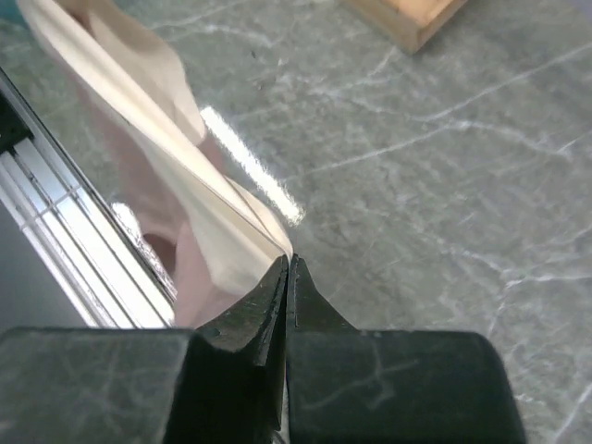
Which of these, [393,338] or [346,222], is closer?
[393,338]

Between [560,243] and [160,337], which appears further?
[560,243]

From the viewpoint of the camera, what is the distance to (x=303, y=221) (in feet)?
1.51

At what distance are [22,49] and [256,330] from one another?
0.64 metres

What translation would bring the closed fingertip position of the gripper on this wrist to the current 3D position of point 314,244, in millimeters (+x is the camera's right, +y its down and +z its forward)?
(20, 12, 303)

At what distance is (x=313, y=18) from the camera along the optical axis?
20.84 inches

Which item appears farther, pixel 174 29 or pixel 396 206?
pixel 174 29

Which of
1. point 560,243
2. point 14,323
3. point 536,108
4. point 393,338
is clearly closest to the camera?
point 393,338

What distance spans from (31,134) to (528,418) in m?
0.71

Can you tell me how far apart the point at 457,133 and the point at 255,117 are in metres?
0.27

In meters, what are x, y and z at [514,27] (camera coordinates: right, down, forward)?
(0.313, -0.284, 0.530)

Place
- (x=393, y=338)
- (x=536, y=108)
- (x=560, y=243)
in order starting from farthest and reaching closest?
(x=536, y=108) > (x=560, y=243) > (x=393, y=338)

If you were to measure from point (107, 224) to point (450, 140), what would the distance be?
46.0cm

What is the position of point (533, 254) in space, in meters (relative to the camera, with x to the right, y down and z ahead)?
(0.290, 0.044, 0.453)

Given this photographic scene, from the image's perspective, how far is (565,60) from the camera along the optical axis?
51.9 centimetres

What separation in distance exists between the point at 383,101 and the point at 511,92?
0.602 ft

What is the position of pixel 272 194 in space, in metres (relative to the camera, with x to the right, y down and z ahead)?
(-0.039, -0.032, 0.467)

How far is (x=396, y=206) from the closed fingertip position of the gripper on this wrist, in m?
0.34

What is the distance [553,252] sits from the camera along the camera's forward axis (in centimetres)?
45.5

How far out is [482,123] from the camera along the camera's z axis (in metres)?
0.49

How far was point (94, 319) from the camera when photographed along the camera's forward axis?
0.43m

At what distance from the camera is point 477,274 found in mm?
447

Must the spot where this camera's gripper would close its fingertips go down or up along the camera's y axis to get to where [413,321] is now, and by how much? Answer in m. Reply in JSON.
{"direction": "down", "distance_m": 0.103}

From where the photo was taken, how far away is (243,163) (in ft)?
1.56

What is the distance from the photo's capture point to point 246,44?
1.698 feet

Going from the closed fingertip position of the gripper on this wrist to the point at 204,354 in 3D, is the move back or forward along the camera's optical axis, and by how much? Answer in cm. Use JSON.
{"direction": "back", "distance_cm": 11.1}

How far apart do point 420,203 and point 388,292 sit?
4.79 inches
